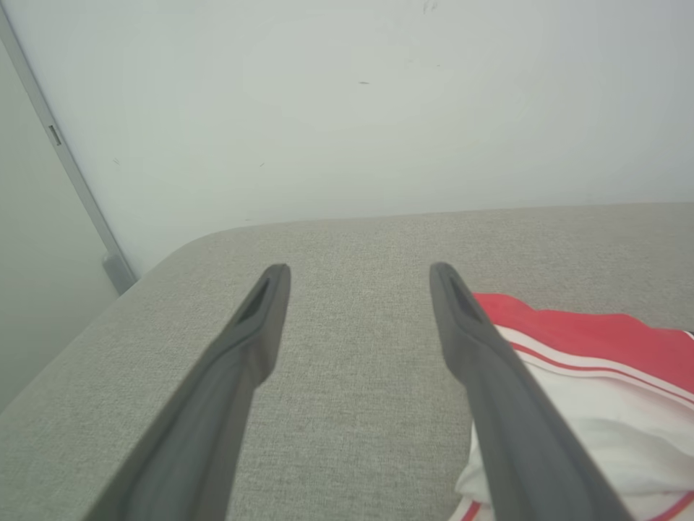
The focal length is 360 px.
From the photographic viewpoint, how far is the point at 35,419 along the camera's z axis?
29.0 cm

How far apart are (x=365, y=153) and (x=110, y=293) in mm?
685

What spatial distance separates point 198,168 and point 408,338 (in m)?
0.603

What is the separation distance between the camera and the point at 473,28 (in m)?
0.487

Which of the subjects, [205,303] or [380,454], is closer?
[380,454]

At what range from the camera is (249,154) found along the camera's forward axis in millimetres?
670

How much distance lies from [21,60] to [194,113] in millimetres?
336

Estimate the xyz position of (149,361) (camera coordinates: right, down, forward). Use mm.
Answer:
(-170, 87, 316)

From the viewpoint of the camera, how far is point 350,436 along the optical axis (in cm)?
22.1

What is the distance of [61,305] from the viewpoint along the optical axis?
0.754m

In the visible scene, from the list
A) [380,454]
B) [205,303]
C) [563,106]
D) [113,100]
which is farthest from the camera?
[113,100]

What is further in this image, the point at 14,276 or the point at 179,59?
the point at 14,276

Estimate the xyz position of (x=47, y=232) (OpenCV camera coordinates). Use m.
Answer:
(-0.595, -0.056, 0.722)

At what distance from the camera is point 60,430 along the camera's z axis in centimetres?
27.3

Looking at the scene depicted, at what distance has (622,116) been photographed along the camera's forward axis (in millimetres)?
503

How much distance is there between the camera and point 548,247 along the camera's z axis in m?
0.348

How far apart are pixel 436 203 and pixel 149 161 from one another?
1.888ft

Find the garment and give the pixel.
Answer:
(635, 346)
